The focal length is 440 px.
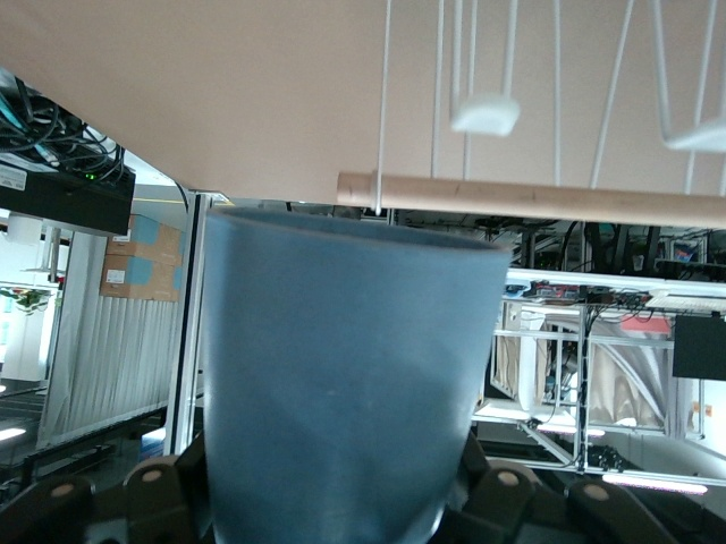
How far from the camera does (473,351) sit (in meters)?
0.102

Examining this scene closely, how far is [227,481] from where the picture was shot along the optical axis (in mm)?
105

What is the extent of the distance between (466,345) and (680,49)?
1.262 feet

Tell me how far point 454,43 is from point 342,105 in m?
0.162

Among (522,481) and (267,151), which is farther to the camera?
(267,151)

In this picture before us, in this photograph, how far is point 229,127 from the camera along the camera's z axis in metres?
0.563

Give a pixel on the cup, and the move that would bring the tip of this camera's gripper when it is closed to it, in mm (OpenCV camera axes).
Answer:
(353, 387), offset (8, -39, -72)

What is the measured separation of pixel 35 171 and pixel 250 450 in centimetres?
75.1

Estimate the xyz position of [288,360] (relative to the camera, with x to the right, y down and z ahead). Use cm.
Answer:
(-1.6, 1.7, 9.1)

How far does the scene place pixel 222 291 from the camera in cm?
9.5

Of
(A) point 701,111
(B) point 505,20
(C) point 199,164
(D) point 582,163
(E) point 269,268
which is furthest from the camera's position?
(C) point 199,164

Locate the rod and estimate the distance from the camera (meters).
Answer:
[533,201], 0.185 meters

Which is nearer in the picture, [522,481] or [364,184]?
[522,481]

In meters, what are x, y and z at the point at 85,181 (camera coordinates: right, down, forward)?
(-0.460, -0.156, 0.713)

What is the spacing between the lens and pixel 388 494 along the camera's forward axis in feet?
0.333

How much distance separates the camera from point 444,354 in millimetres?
96

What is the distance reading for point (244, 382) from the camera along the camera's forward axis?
0.316 feet

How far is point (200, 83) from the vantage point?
452 millimetres

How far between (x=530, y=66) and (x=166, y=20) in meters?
0.308
